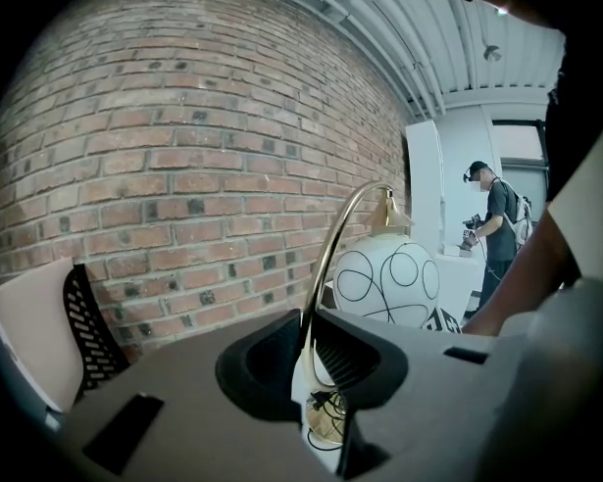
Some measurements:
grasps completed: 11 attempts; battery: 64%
How far is it from the point at pixel (388, 281) over to the stem at pixel (317, 294)? Report lengths in m. Format: JSON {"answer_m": 0.070}
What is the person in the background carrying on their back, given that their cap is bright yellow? The cap is dark, not yellow; they carry a backpack.
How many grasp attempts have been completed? 11 attempts
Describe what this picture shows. A gripper's dark jaws are around the curved gold stem of a lamp with a round white patterned shade, near a brick wall, while someone in a cap stands in the background.
I'd like the distance from the camera to the surface at (301, 168). Report lengths in m. Format: JSON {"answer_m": 0.464}
